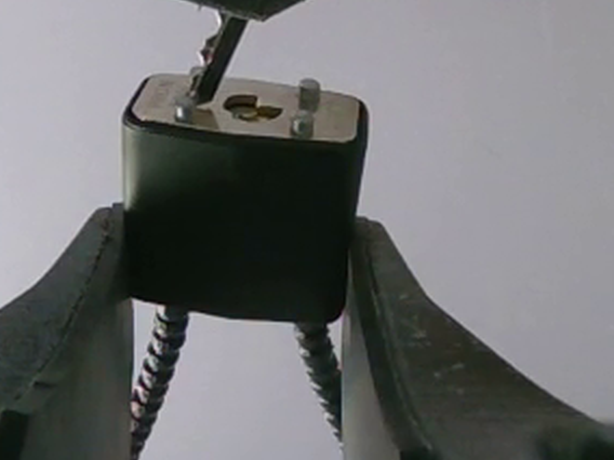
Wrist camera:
foreground pick, the spot at pixel (584, 437) vs the spot at pixel (494, 396): the spot at pixel (584, 437)
greater camera distance (the spot at pixel (158, 281), the spot at pixel (184, 61)): the spot at pixel (184, 61)
closer to viewer the spot at pixel (219, 195) vs the spot at pixel (424, 104): the spot at pixel (219, 195)
the spot at pixel (277, 335) camera range: 30 inches
